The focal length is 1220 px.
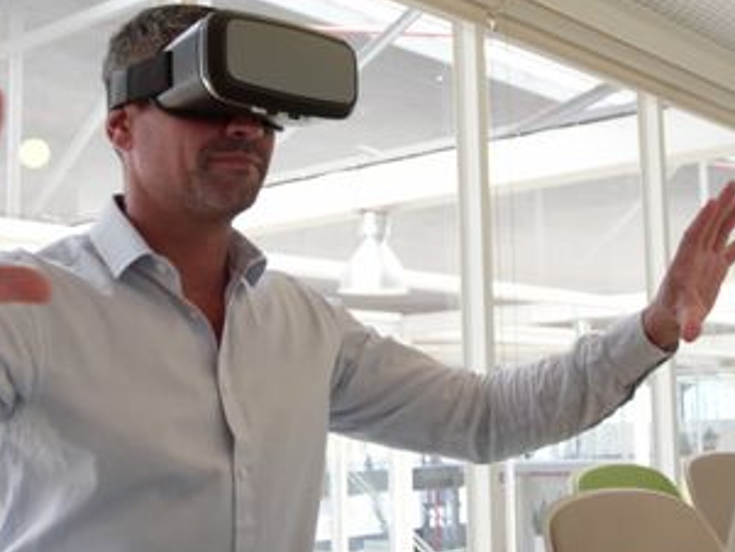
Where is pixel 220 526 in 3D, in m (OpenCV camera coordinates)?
(-0.17, 0.30, 1.46)

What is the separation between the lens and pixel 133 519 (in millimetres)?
1421

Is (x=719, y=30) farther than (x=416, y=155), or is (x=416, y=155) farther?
(x=719, y=30)

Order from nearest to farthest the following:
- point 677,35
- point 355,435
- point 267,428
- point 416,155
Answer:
point 267,428, point 355,435, point 416,155, point 677,35

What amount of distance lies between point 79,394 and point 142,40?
1.48ft

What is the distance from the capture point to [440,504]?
3.87 metres

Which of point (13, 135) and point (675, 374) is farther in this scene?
point (675, 374)

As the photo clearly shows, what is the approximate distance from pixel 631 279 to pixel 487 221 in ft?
3.69

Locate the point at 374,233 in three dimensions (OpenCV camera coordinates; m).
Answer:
(0.02, -0.13, 3.78)

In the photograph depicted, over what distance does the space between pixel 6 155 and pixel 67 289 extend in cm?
138

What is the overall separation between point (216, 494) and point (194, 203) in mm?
367

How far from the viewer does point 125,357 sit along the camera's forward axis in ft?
4.81

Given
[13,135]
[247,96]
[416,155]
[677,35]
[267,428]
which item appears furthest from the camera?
[677,35]

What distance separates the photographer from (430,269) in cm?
396

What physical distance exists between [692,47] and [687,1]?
0.47m

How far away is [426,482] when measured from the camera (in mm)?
3836

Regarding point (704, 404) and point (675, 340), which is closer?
point (675, 340)

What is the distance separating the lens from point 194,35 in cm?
121

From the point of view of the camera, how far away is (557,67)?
4.52m

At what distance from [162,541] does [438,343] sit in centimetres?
257

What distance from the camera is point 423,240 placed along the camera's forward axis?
3.94 meters

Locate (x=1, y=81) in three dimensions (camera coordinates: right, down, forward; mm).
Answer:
(-818, -434, 2762)

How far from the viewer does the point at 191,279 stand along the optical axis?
5.39 feet
